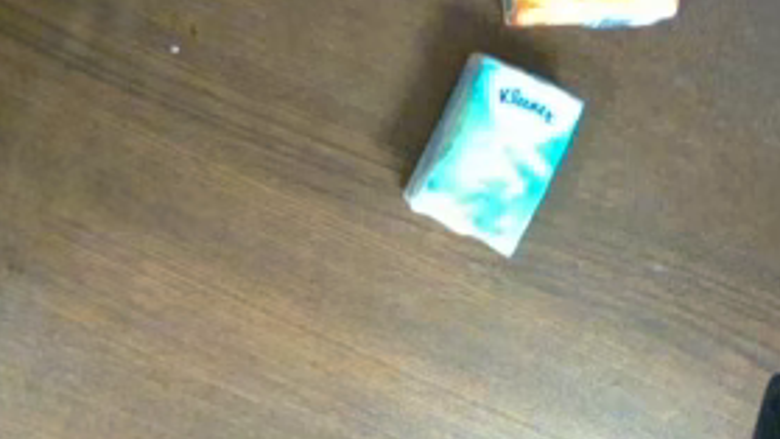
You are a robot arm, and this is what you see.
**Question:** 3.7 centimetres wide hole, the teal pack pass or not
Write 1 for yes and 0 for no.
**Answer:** 0

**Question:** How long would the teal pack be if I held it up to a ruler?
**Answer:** The physical length of the teal pack comes to roughly 7.5 centimetres.

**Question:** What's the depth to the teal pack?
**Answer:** Relative to the camera, the teal pack sits at a depth of 39.2 centimetres.

